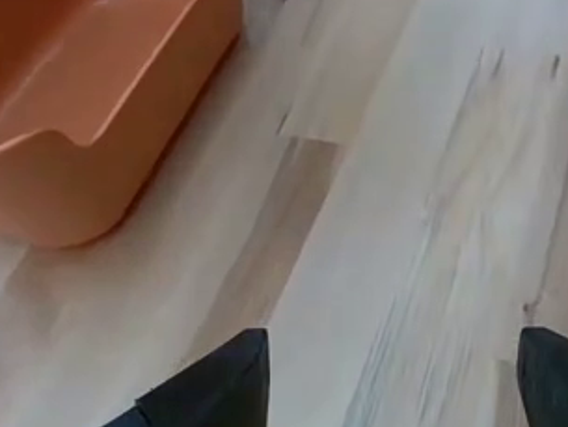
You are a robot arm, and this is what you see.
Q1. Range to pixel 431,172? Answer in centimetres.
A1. It's 26.8 centimetres away.

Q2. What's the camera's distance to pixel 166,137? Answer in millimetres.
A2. Its depth is about 304 millimetres.

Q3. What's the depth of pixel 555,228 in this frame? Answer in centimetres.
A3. About 23.6 centimetres.

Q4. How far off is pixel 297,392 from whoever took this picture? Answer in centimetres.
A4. Roughly 22.4 centimetres from the viewpoint.

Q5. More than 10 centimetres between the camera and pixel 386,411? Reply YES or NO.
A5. YES

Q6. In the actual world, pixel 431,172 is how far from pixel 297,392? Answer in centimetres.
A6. Roughly 11.4 centimetres.

